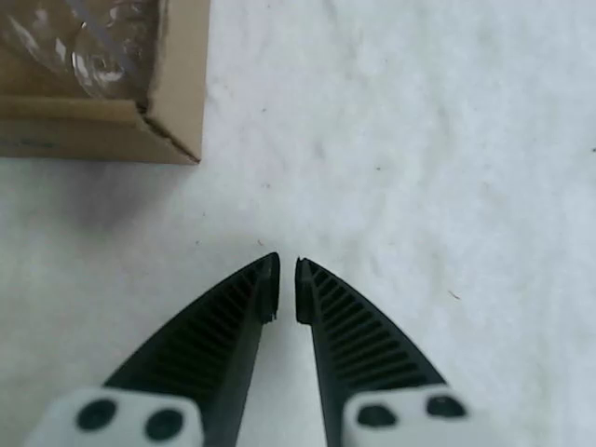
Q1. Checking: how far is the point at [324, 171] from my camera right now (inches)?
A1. Looks like 8 in.

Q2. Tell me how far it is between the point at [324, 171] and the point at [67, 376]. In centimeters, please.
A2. Straight line: 14 cm.

